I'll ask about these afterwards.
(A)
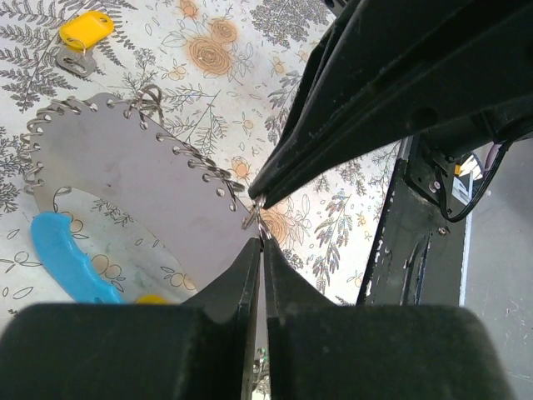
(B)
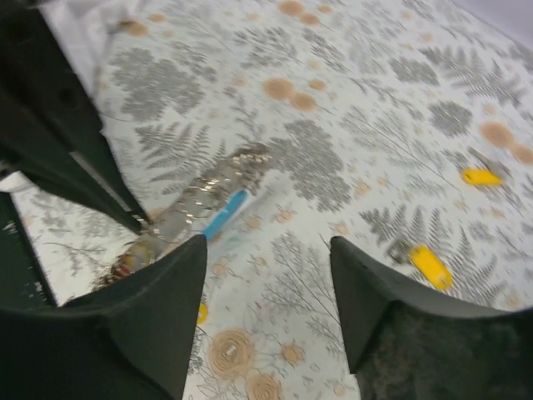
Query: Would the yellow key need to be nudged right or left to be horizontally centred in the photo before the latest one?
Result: right
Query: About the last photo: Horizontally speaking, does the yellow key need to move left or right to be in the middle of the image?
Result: left
